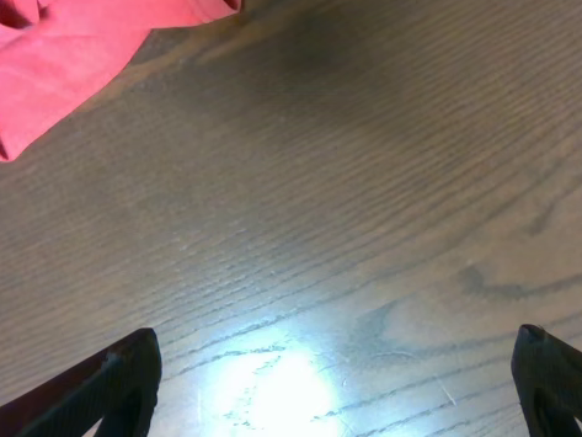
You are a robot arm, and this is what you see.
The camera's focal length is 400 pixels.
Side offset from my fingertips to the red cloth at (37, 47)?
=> 6.9 inches left
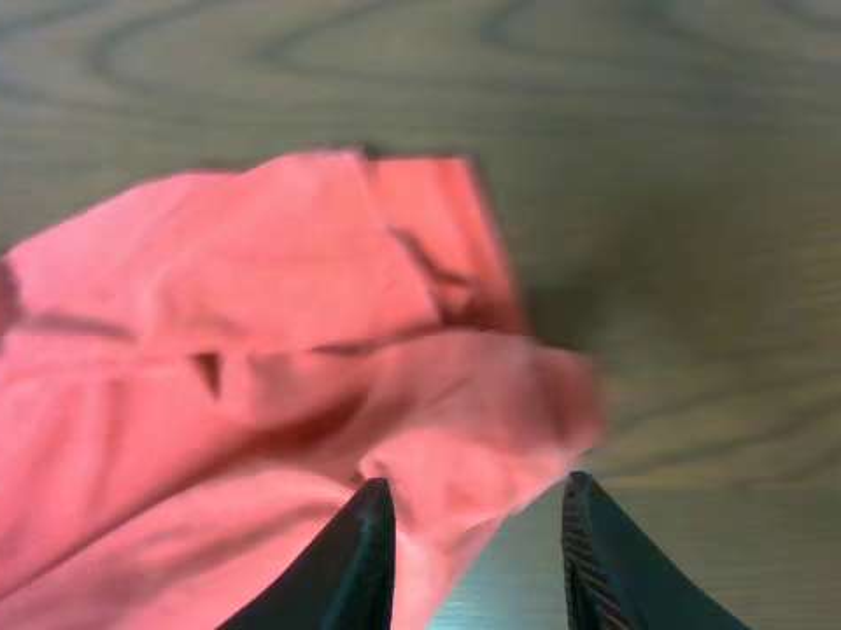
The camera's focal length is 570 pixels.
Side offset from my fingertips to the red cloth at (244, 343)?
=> 4.7 inches left
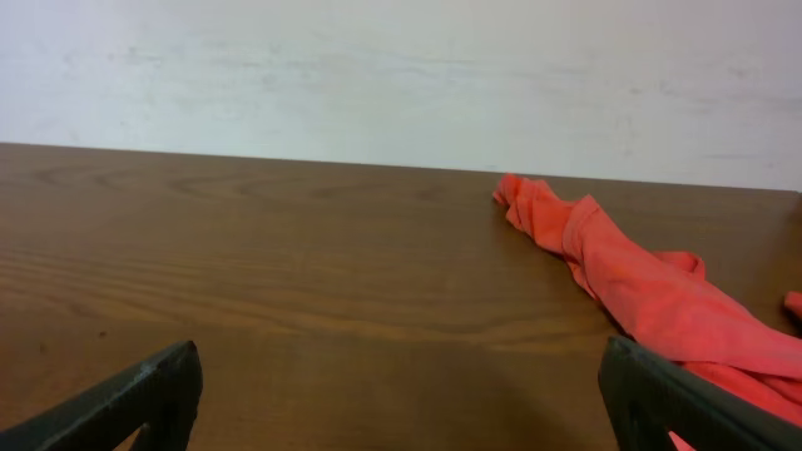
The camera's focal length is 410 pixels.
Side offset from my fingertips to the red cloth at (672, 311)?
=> 7.9 inches right
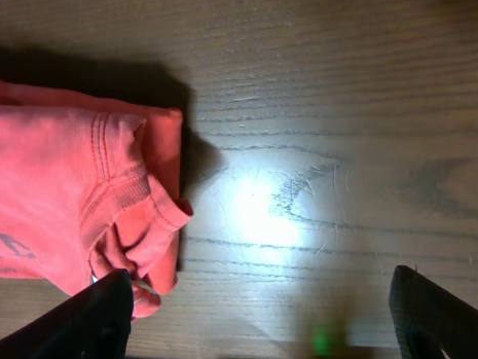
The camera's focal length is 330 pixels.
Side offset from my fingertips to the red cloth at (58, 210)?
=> 5.0 inches left
